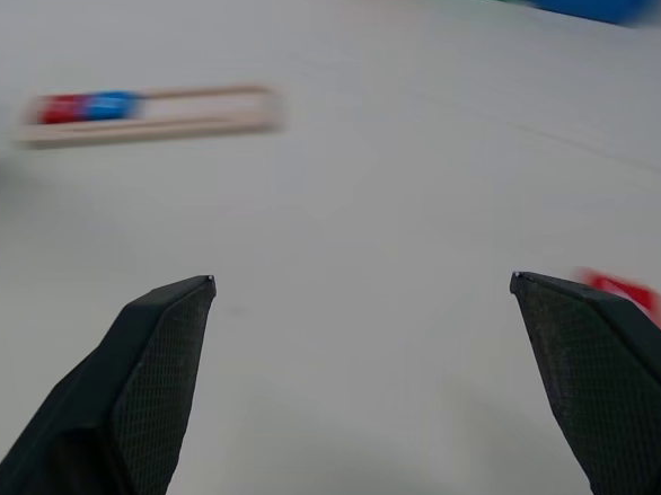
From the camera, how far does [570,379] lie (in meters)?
0.082

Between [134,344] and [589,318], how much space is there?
0.074 metres

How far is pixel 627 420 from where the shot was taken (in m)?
0.066

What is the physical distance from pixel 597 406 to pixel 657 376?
0.59 inches

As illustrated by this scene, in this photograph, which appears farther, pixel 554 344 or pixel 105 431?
pixel 554 344

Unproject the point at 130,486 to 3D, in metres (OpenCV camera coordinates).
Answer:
(-0.028, 0.034, 0.061)

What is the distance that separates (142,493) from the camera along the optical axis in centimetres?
6.5

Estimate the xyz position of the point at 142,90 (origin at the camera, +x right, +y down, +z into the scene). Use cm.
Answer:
(-13.6, -11.4, 31.8)

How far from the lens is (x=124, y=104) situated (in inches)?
11.98

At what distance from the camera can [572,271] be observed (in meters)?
0.208

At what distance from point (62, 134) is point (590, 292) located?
0.309 meters

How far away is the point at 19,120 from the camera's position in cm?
30.2

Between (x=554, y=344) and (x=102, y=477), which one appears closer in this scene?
(x=102, y=477)

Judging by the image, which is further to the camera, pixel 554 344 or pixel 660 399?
pixel 554 344

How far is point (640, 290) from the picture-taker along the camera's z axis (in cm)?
20.0

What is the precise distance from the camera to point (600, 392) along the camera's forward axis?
0.073m

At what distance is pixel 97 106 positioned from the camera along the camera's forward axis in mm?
299

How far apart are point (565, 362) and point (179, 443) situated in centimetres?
7.3

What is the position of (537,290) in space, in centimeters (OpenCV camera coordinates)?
(4.3, 0.9, 9.4)

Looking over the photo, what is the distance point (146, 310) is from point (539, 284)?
77mm
